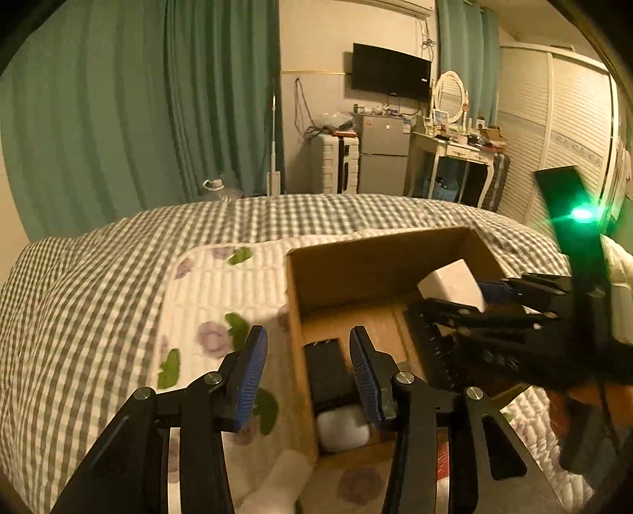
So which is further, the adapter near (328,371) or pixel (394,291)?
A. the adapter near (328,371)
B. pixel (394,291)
B. pixel (394,291)
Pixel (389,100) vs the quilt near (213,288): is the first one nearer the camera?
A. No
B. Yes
A. No
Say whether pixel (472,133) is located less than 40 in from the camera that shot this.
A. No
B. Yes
A. No
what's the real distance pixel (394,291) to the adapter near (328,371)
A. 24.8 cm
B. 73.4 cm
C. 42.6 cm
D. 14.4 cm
D. 14.4 cm
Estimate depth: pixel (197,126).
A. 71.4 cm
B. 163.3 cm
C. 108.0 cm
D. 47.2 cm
B. 163.3 cm
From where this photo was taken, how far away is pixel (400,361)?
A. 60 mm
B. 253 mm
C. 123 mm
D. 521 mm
B. 253 mm
